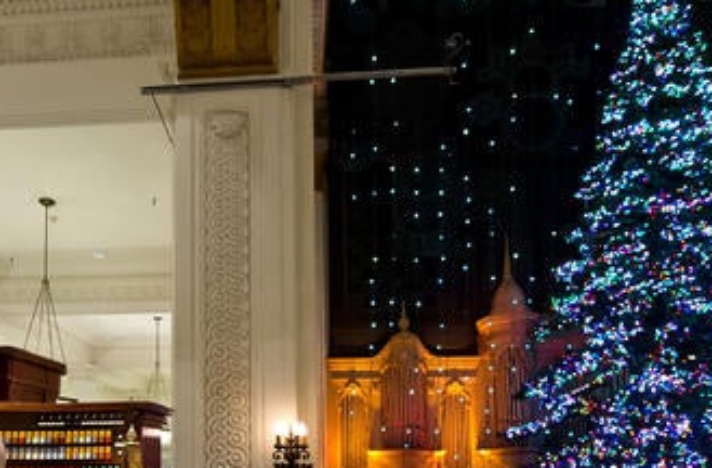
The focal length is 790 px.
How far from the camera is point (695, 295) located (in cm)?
1040

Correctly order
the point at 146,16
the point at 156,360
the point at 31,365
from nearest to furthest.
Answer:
the point at 31,365 < the point at 146,16 < the point at 156,360

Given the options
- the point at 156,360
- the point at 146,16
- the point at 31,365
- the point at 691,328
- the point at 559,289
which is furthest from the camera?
the point at 156,360

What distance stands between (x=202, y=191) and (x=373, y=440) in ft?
23.4

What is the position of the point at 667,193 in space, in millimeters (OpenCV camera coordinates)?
(3918, -464, 10896)

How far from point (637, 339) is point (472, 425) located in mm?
2799

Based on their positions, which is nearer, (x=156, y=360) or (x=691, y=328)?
(x=691, y=328)

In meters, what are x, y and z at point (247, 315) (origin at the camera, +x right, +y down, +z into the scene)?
(-0.78, 0.58, 5.58)

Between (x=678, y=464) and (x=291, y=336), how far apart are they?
6.50 meters

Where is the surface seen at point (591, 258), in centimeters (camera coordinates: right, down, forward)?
(308, 37, 1108)

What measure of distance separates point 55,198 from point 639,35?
26.8ft

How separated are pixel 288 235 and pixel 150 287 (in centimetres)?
852

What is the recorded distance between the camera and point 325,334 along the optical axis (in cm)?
1217

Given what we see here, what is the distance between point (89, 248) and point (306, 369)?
7.95m

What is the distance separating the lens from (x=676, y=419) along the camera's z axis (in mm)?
10003

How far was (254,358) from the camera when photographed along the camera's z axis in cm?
552

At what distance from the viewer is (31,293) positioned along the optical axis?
1359 cm

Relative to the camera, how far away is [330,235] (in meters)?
12.8

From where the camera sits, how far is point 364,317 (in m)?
12.6

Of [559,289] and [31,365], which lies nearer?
[31,365]

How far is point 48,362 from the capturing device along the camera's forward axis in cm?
590

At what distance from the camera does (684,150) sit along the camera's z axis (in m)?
10.9
